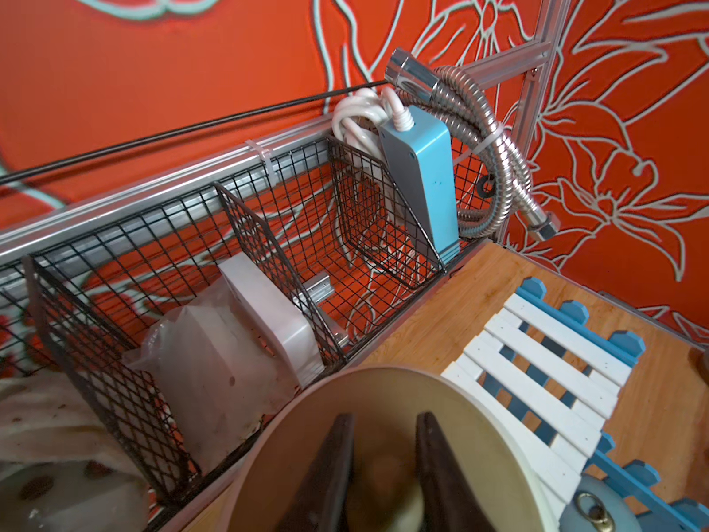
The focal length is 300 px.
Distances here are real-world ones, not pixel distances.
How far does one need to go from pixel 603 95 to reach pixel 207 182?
664 millimetres

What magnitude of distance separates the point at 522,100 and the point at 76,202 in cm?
70.8

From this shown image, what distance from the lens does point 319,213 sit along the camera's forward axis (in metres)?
0.364

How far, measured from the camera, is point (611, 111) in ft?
1.631

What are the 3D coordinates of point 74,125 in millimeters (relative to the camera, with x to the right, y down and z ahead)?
(-175, -83, 201)

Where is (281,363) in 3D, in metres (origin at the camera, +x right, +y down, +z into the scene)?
(-0.050, 0.064, 0.216)

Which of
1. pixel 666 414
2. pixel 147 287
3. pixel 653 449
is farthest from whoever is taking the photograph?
pixel 666 414

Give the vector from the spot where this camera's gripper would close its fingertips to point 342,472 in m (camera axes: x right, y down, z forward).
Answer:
(-0.011, -0.002, -0.023)

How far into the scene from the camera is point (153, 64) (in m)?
0.209

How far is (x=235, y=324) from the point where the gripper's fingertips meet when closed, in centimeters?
16.2

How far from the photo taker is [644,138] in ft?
1.555

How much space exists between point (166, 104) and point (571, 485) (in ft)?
1.191

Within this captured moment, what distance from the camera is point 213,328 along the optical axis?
0.224 m

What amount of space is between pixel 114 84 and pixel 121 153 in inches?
1.66

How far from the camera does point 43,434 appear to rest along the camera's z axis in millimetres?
168

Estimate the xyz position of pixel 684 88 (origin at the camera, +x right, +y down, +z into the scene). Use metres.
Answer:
(0.517, -0.260, 0.412)

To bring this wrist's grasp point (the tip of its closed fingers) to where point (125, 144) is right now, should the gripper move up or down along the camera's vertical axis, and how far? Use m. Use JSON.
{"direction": "up", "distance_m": 0.119}

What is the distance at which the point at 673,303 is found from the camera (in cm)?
54.6

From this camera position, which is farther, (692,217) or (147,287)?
(692,217)

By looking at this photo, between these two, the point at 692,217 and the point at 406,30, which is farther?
the point at 692,217

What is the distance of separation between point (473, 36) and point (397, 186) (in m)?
0.311

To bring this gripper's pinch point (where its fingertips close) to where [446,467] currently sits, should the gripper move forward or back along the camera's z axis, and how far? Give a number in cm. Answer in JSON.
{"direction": "back", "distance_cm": 3.0}

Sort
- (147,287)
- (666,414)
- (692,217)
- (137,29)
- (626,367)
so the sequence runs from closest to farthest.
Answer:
(137,29) < (626,367) < (147,287) < (666,414) < (692,217)

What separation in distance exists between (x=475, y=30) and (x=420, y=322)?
1.525ft

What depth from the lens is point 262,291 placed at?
23.3 cm

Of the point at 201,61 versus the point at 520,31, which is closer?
the point at 201,61

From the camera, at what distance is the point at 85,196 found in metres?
0.223
